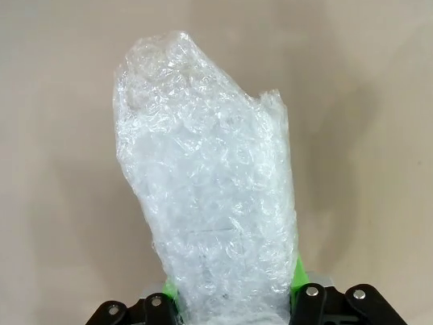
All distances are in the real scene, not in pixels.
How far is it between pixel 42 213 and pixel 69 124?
0.241ft

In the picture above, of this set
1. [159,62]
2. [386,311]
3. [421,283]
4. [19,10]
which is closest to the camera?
[386,311]

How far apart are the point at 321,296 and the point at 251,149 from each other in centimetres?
6.0

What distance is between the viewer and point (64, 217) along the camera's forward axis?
192mm

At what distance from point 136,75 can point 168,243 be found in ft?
0.218

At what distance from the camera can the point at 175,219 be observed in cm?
10.9

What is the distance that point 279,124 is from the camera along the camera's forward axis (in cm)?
10.3

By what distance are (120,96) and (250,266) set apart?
0.275 feet

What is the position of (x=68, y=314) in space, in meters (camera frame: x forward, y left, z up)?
(0.222, 0.139, -0.137)

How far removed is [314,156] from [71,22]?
17.7 centimetres

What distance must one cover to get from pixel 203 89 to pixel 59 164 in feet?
0.434

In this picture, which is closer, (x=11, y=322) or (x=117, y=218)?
(x=117, y=218)

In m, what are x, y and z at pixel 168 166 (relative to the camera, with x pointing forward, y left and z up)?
(0.105, 0.017, -0.001)

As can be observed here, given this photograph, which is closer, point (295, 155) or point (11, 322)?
point (295, 155)

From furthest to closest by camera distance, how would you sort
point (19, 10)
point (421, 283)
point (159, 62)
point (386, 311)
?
point (421, 283) > point (19, 10) > point (159, 62) > point (386, 311)

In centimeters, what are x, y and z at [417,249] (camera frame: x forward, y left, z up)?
(20.1, -17.2, -7.3)

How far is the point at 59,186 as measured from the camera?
0.186 meters

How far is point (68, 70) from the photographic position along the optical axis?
163 millimetres

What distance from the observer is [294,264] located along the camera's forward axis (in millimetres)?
112

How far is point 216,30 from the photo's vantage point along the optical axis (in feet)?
0.518

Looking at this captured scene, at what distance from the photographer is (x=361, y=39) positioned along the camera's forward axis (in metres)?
0.157

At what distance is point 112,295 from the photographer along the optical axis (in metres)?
0.213
